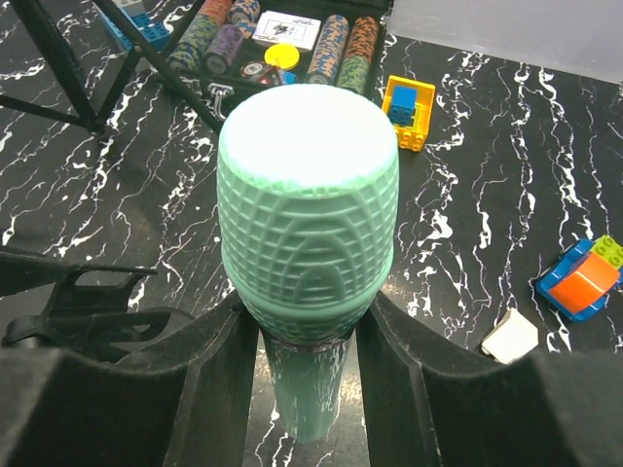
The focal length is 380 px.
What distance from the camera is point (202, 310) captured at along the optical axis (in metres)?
0.386

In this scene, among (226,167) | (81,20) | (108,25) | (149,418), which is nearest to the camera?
(149,418)

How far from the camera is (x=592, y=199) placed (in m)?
0.484

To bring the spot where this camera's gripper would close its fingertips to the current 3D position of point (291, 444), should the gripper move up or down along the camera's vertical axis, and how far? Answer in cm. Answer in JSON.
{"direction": "down", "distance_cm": 16.2}

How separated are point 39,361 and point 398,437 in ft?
0.196

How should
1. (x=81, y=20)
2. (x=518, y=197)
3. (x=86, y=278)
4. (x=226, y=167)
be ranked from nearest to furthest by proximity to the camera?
1. (x=226, y=167)
2. (x=86, y=278)
3. (x=518, y=197)
4. (x=81, y=20)

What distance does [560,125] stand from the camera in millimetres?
548

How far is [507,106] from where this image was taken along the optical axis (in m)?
0.561

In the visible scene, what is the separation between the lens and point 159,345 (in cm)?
8.4

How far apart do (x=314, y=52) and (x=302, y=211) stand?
53.5cm

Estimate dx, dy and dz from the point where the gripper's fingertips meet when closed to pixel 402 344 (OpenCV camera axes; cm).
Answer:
(2.1, 0.4, -6.6)

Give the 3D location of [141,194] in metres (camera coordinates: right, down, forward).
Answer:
(-0.202, -0.051, 0.450)

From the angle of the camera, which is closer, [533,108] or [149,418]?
[149,418]

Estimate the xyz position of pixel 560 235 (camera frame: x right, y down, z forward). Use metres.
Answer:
(0.298, -0.002, 0.454)

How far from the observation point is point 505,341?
14.52 inches

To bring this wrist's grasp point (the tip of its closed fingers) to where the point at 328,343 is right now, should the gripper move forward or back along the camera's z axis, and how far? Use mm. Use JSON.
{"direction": "back", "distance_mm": 34}

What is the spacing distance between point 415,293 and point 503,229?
14.6 cm

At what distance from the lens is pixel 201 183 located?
1.515 feet

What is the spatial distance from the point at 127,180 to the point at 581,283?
0.508 m

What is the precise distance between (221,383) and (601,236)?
53.0cm

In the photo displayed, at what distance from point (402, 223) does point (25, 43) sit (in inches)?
24.20

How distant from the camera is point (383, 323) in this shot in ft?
0.317

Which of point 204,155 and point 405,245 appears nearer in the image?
point 405,245

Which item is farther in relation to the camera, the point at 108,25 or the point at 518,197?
the point at 108,25

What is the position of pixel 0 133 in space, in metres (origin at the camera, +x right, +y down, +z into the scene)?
(-0.398, -0.132, 0.482)

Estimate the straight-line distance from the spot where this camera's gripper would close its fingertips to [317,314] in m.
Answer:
0.060

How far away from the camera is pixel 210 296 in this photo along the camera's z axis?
39.4cm
